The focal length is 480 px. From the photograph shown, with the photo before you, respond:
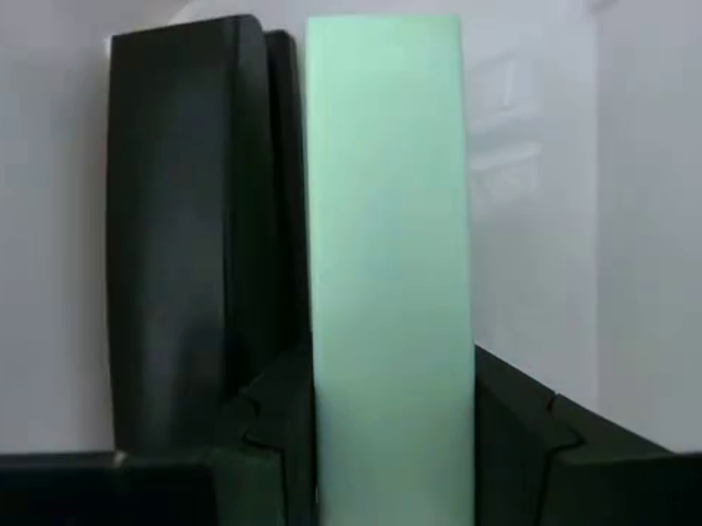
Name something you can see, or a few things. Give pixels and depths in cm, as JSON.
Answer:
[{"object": "pale green stapler", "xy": [386, 250], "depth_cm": 7.9}, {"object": "black stapler", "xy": [179, 219], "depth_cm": 9.4}]

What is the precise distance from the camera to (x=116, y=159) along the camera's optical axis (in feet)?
0.316

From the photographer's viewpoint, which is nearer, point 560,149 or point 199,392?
point 199,392

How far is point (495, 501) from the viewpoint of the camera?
0.251ft

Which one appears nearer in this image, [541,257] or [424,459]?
[424,459]

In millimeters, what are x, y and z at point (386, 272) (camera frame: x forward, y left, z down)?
(79, -6, 2)

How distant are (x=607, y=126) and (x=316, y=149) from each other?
88 millimetres

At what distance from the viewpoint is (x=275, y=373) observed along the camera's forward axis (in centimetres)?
8.3

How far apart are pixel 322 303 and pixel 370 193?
20 millimetres

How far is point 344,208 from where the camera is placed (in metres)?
0.078

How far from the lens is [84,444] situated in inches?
4.10

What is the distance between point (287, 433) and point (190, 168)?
5.7 centimetres

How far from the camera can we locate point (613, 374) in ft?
0.436

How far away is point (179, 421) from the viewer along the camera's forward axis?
9.4 centimetres

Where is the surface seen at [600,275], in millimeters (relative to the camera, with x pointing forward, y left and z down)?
(131, -68, 3)

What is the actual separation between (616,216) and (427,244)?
0.245ft

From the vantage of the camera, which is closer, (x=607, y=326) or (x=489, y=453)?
(x=489, y=453)

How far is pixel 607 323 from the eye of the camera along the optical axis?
132 millimetres
